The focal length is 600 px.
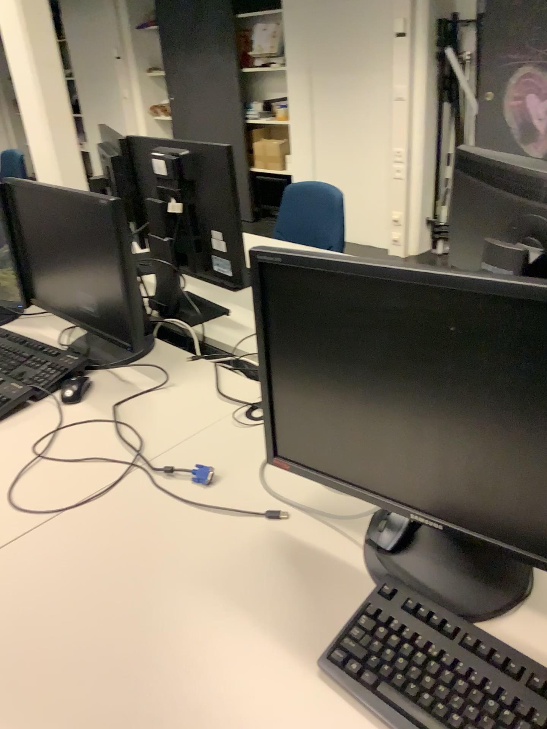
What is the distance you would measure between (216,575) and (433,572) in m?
0.33

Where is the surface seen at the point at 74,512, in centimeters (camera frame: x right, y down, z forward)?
(-36, 28, 109)

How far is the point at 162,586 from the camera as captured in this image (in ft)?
3.03

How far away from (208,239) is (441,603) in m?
1.19

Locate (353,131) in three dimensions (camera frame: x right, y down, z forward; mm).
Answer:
(586, -1634, 4371)

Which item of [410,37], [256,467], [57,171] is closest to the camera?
[256,467]

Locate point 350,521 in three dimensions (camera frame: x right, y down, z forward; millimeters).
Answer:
(133, 280, 1025)

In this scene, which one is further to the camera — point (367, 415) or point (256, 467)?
point (256, 467)

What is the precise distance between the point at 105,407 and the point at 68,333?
46 cm

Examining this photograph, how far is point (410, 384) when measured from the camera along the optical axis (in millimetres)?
776

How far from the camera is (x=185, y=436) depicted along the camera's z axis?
1279 mm

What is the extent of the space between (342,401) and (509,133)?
335 cm

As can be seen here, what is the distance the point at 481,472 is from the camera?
2.48ft

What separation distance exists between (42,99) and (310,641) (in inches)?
127

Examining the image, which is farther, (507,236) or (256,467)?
(507,236)

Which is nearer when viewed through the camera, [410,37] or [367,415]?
[367,415]

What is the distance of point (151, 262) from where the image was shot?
6.03 ft

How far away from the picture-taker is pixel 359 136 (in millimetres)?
4352

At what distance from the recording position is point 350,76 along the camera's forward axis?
13.9ft

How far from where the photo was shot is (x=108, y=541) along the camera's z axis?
1022 mm

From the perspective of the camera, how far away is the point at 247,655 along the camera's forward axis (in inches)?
31.9

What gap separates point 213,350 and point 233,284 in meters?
0.43

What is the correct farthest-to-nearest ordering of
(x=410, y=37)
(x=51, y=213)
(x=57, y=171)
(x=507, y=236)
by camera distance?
(x=410, y=37), (x=57, y=171), (x=51, y=213), (x=507, y=236)
